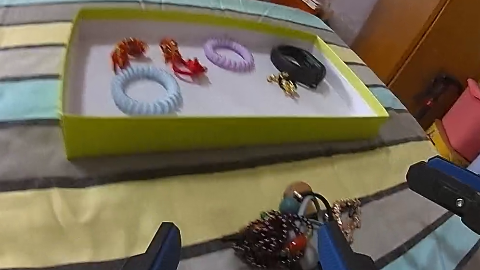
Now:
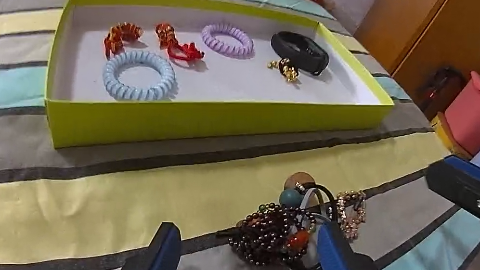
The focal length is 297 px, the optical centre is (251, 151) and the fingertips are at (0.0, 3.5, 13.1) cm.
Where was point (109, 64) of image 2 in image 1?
[117, 78]
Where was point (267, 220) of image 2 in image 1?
[268, 226]
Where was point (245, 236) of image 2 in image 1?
[247, 241]
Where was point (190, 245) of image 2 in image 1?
[196, 249]
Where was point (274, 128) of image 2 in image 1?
[275, 140]
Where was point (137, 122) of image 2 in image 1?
[145, 135]
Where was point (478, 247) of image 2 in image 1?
[471, 251]
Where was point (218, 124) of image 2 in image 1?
[222, 137]
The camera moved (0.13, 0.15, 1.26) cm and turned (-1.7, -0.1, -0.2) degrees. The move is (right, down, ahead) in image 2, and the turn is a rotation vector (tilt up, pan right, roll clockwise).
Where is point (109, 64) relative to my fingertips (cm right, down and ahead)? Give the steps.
Same point in image 1: (117, 78)
Lens distortion: too large to triangulate
Depth: about 18.9 cm
Right of the camera: about -10.2 cm
Down from the camera: about -6.3 cm
From the fingertips = (right, down, depth) - fingertips = (-10.2, -6.3, 18.9) - (0.0, 3.5, 13.1) = (-10.2, -9.8, 5.8) cm
Between the fingers? no
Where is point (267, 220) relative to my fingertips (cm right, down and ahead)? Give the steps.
Same point in image 1: (268, 226)
Lens distortion: small
With the camera's turn undone = (268, 226) rotated by (1.7, 0.1, 0.2) degrees = (268, 217)
Shift in y = 217 - 220 = -3 px, too small to triangulate
Depth: about 14.5 cm
Right of the camera = (x - centre x) * depth / focal length = (267 - 251) * 14.5 / 297 = 0.8 cm
Down from the camera = (y - centre y) * depth / focal length = (220 - 151) * 14.5 / 297 = 3.4 cm
From the fingertips = (right, down, depth) - fingertips = (0.8, 3.4, 14.5) - (0.0, 3.5, 13.1) = (0.8, -0.1, 1.4) cm
Between the fingers? maybe
